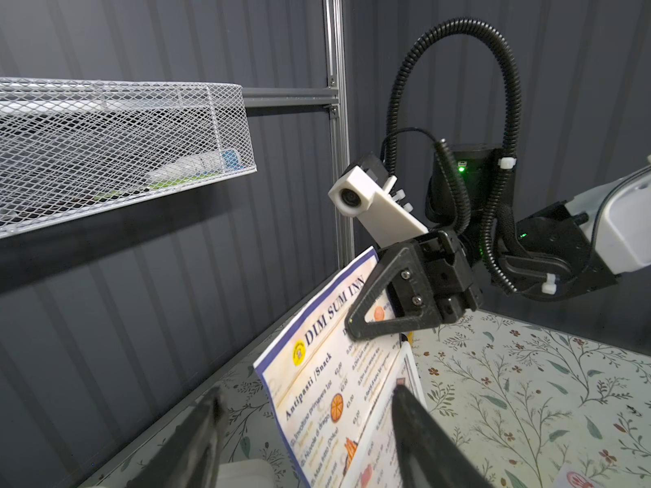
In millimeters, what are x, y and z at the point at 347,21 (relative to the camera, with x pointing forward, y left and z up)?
(637, -49, 483)

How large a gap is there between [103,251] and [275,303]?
0.380 m

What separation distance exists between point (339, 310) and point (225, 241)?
1.309ft

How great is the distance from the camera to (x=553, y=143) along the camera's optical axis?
20.29 inches

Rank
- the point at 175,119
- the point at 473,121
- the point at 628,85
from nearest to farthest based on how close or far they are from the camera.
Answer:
the point at 175,119
the point at 628,85
the point at 473,121

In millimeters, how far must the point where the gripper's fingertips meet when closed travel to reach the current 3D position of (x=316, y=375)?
55

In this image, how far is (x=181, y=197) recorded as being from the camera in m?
0.431

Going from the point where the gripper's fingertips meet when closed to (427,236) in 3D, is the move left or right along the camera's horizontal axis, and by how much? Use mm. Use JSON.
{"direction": "right", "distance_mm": 85}

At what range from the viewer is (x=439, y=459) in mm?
69

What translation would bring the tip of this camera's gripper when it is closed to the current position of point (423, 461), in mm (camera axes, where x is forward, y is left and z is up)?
(-21, -32, -3)

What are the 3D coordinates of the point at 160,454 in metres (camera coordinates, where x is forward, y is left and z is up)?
(0.066, 0.042, -0.050)

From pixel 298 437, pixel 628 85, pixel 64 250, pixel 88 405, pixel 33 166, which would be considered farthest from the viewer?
pixel 628 85

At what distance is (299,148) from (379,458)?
580 mm

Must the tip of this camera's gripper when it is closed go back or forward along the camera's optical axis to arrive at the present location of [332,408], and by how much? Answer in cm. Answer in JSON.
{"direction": "forward", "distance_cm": 5.9}

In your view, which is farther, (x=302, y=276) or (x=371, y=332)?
(x=302, y=276)

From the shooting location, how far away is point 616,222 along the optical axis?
8.93 inches

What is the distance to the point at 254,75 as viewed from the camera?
50.6cm

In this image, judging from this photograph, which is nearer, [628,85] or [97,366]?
[97,366]

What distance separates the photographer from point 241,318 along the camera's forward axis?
57.7 centimetres

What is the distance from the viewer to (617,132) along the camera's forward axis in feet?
1.538

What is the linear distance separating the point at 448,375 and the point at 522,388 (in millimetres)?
106

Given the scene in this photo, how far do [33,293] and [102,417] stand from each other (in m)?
0.204

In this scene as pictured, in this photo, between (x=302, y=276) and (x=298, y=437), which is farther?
(x=302, y=276)

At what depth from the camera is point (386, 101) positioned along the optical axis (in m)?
0.651

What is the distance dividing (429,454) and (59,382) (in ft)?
1.556

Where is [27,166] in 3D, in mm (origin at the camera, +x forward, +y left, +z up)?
(205, 244, 59)

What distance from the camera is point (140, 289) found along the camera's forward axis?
1.314 ft
